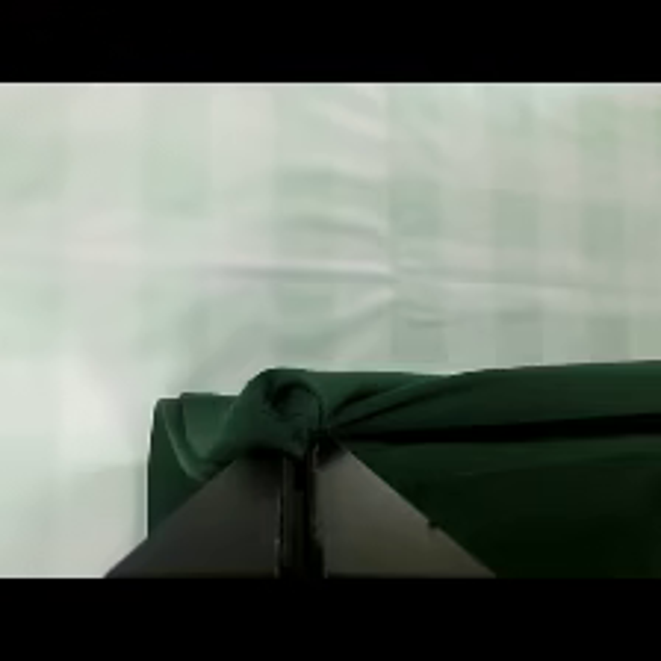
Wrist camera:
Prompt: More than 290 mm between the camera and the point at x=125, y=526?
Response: Yes.

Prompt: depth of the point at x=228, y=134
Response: Its depth is about 406 mm.

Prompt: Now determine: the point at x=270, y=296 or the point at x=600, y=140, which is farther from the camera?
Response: The more distant is the point at x=600, y=140.

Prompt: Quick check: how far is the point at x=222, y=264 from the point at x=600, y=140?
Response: Somewhere around 295 mm.

